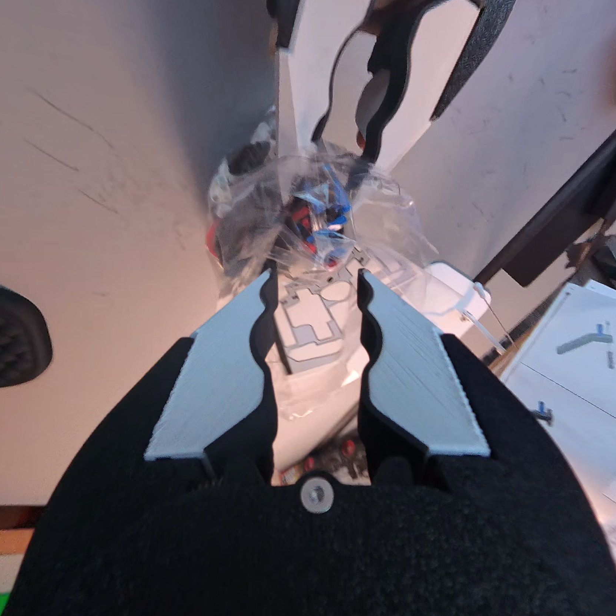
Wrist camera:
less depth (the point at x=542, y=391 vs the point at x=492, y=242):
The point at x=542, y=391
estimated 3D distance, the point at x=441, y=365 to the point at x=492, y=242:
41.4 centimeters
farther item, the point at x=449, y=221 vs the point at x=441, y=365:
The point at x=449, y=221
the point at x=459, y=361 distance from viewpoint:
8.3 centimeters
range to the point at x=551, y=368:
26.9 centimeters
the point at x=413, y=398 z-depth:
7.3 centimeters
